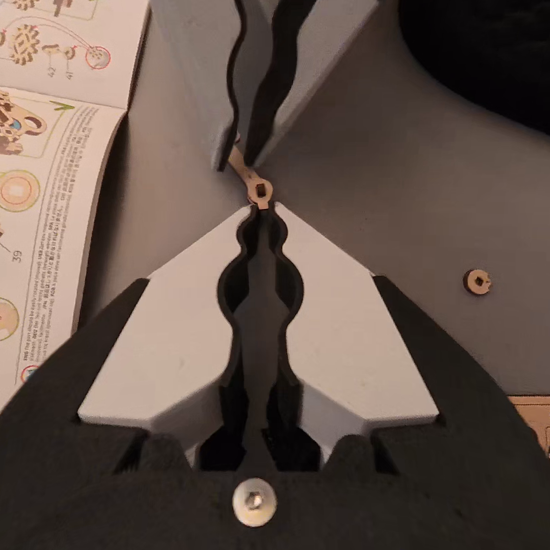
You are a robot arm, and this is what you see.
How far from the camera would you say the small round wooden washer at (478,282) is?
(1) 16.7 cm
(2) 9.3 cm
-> 1
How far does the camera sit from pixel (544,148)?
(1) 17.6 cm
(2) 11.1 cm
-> 1
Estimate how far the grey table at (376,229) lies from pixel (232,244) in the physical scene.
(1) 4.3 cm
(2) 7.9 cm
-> 2
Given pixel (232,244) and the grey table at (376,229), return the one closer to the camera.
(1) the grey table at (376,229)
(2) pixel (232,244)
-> 2
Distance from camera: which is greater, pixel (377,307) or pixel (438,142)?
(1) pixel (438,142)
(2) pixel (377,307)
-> 1
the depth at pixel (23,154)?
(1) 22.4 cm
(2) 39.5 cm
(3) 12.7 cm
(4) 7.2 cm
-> 3
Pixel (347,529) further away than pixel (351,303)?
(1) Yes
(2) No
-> 2
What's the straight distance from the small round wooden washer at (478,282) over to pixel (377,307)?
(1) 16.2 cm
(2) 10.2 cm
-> 2
